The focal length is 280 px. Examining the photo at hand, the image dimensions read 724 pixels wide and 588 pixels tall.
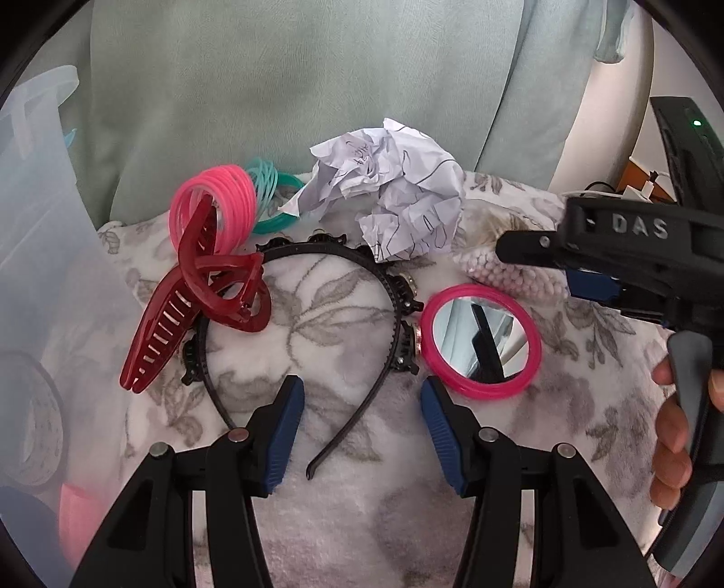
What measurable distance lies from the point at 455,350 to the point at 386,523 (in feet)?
0.29

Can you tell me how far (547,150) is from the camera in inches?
8.84

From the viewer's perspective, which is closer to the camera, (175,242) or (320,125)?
(175,242)

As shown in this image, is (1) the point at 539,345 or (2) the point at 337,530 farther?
(1) the point at 539,345

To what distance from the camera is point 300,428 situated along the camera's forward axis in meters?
0.11

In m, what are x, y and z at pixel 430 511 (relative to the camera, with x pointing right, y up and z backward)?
(0.029, -0.081, -0.089)

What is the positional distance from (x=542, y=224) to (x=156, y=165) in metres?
0.37

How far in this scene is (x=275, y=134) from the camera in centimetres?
19.6

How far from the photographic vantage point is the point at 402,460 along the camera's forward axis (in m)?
0.10

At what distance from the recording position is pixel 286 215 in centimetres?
19.2

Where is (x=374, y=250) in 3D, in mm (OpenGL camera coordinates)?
(8, 33, -149)

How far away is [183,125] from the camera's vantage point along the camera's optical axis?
161mm

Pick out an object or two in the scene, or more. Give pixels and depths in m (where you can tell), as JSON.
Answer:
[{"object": "crumpled paper ball", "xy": [394, 199], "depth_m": 0.133}, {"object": "clear plastic bin", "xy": [41, 281]}, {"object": "round pink mirror", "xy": [482, 337]}, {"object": "black headband", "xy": [397, 317], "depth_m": 0.141}]

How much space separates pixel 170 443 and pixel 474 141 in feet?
1.04

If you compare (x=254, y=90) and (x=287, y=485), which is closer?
(x=287, y=485)

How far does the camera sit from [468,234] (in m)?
0.20

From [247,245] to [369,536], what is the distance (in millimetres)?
187

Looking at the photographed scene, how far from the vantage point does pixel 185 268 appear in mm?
114
